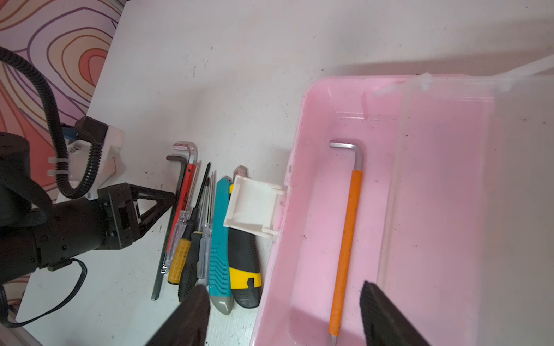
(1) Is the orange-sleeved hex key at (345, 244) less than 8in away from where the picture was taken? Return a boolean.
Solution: false
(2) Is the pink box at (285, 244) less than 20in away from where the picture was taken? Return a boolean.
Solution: true
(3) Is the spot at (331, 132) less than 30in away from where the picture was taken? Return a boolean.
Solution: true
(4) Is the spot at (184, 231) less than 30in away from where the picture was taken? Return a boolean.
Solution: true
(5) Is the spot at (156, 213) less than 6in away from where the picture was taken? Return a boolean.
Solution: false
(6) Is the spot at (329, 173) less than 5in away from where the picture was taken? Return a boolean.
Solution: false
